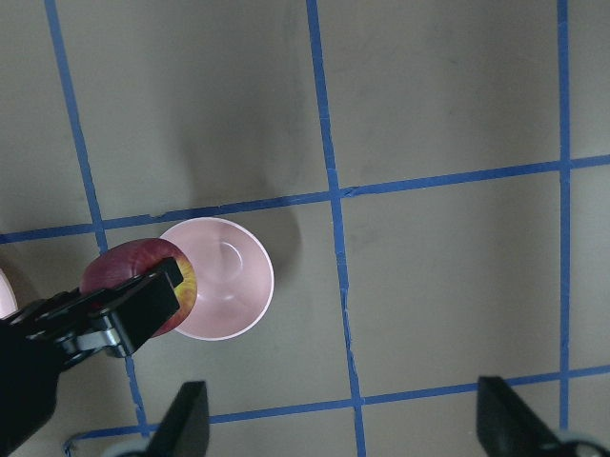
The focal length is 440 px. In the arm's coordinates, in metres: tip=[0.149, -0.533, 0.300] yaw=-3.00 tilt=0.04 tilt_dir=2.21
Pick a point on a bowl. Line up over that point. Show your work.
Bowl: at (232, 262)
Spot straight below the gripper: (314, 244)
Gap right in the picture ≈ -0.087 m
Gap up in the picture ≈ -0.016 m
Picture right, in the arm's axes = (cos(yaw), sin(yaw)) = (cos(-3.00), sin(-3.00)) = (-0.990, -0.141)
Picture up, in the arm's axes = (-sin(yaw), cos(yaw)) = (0.141, -0.990)
Move = gap right × picture right + gap up × picture up = -0.087 × (-0.990, -0.141) + (-0.016) × (0.141, -0.990) = (0.084, 0.028) m
Target = tip + move = (0.149, -0.533) + (0.084, 0.028) = (0.233, -0.505) m
Distance to move = √(0.084² + 0.028²) = 0.089 m
Already lined up (within 0.02 m)? 0.089 ≥ 0.02, so no
